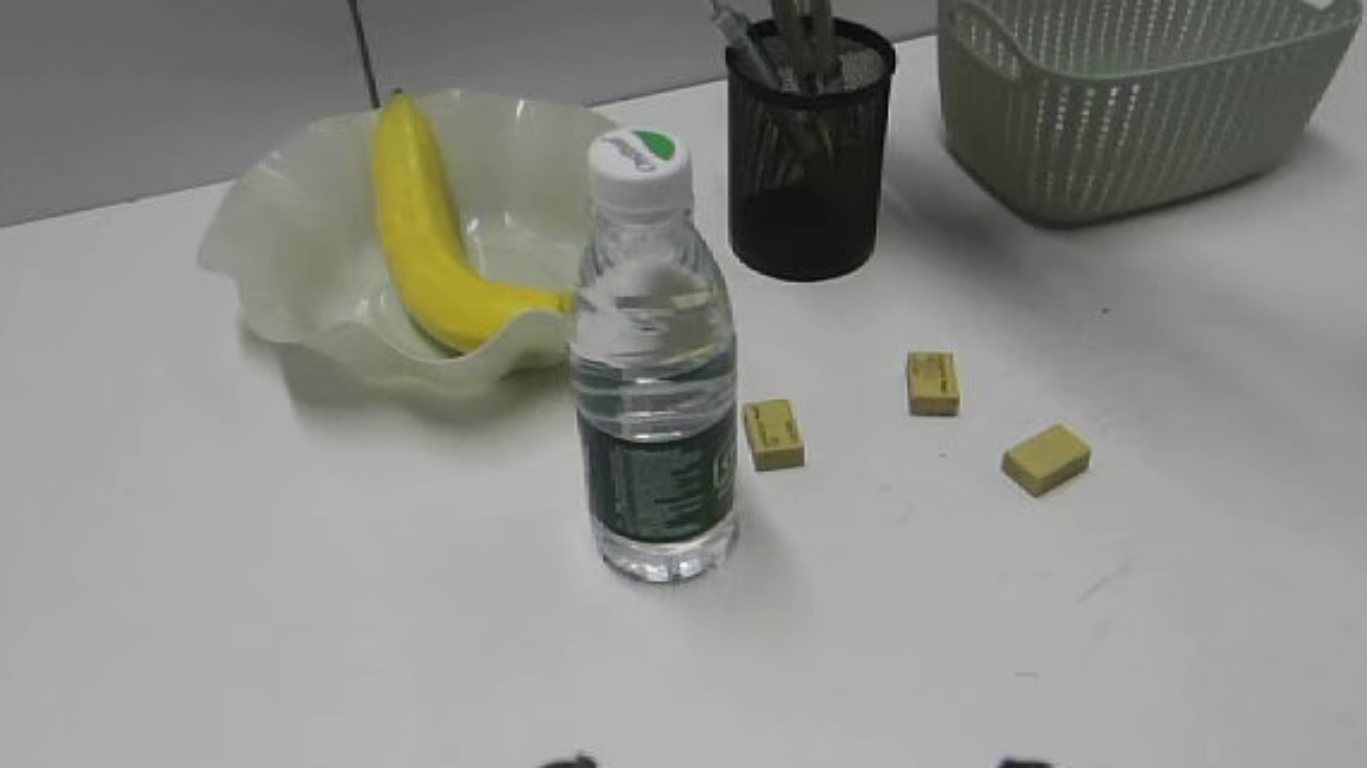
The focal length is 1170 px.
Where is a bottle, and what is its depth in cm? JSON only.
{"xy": [652, 350], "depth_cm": 37.1}
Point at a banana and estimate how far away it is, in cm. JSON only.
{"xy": [460, 307], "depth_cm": 52.3}
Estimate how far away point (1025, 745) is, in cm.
41.0
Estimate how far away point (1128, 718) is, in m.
0.418
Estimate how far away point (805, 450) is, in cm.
51.1
